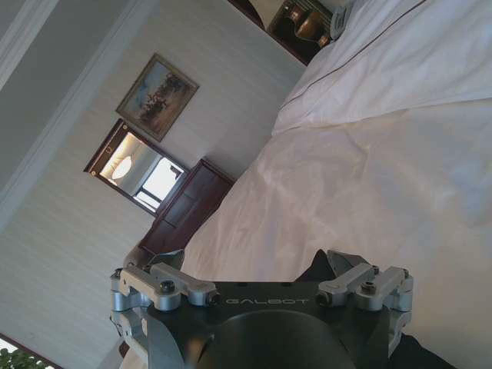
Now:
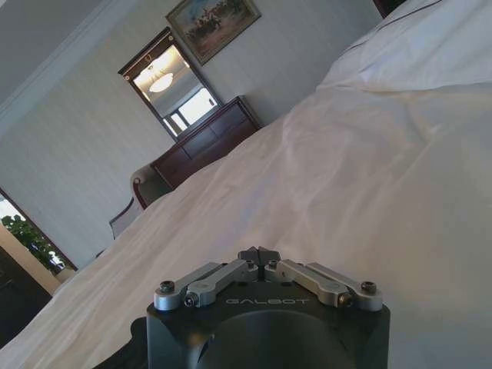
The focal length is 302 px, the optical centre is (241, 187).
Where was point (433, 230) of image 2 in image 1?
[384, 196]
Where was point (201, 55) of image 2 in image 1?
[156, 133]
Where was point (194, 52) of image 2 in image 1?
[149, 133]
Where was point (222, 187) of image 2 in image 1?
[234, 233]
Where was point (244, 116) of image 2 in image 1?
[213, 175]
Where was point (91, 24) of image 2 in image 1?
[47, 136]
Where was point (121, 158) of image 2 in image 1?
[105, 250]
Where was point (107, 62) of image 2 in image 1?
[70, 165]
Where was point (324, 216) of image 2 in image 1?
[327, 215]
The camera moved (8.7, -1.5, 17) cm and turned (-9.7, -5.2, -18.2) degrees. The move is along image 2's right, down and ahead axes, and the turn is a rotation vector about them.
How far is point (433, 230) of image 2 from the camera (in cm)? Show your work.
Match in image 1: (384, 196)
Lens distortion: small
Corrected for the turn = (384, 196) rotated by (9.7, 5.2, 18.2) degrees = (416, 196)
Shift in y = 196 - 230 = -34 px
Pixels from centre = 196 - 187 = 9 px
Depth = (focal length · move down - pixels from centre · move ahead) / shift = (302 · (-1.5) - 9 · 17) / (-34) = (-453 - 153) / (-34) = -606 / (-34) = 17.8 cm
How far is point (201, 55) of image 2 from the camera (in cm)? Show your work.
Match in image 1: (156, 133)
Lens distortion: small
Corrected for the turn = (156, 133) rotated by (9.7, 5.2, 18.2) degrees = (211, 60)
Shift in x = 211 - 201 = 10 px
Pixels from centre = 211 - 241 = -30 px
Depth = (focal length · move right - pixels from centre · move ahead) / shift = (302 · 8.7 - (-30) · 17) / 10 = (2627.4 - (-510)) / 10 = 3137.4 / 10 = 313.7 cm
